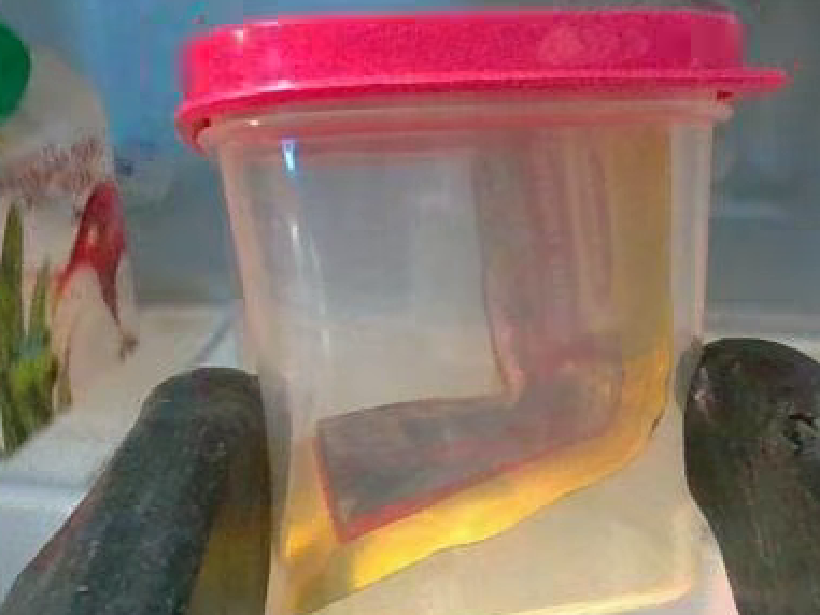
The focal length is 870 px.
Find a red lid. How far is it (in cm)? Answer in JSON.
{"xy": [246, 65], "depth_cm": 8.2}
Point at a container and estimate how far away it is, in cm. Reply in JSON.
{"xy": [465, 194], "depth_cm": 8.9}
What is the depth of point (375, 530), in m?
0.101
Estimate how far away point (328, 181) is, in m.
0.088
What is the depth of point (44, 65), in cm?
22.1
